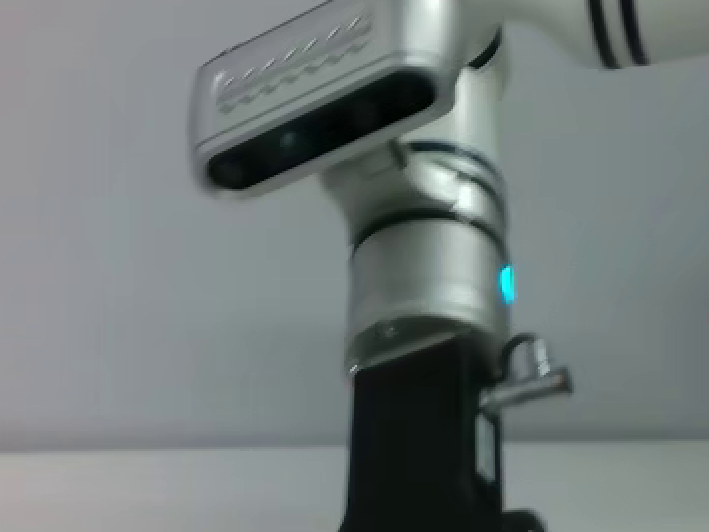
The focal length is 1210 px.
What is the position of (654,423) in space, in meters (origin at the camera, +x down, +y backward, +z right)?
(0.112, -0.847, 0.212)

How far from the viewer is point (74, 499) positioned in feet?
2.589

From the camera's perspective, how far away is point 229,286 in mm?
842

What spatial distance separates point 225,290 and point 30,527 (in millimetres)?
202

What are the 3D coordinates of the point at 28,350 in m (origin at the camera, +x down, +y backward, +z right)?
(0.060, -0.865, -0.230)

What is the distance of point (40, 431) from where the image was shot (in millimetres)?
882

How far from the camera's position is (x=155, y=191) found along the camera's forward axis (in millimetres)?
827

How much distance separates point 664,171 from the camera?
2.621 ft

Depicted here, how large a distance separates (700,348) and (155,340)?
379 millimetres

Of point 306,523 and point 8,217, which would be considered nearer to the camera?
point 306,523

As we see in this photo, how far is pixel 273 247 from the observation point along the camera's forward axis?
0.832 m

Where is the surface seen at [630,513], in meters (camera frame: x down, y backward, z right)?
(0.152, -0.736, 0.169)

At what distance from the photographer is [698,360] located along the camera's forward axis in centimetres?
83.2

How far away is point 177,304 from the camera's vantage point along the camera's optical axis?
2.782 feet

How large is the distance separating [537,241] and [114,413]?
1.070ft

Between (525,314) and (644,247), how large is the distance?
9.3 centimetres

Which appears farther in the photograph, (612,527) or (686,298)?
(686,298)

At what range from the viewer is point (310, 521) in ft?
2.435

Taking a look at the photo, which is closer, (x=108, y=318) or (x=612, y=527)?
(x=612, y=527)

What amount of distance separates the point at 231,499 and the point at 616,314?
0.949ft

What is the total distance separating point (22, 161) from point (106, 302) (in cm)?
11.0
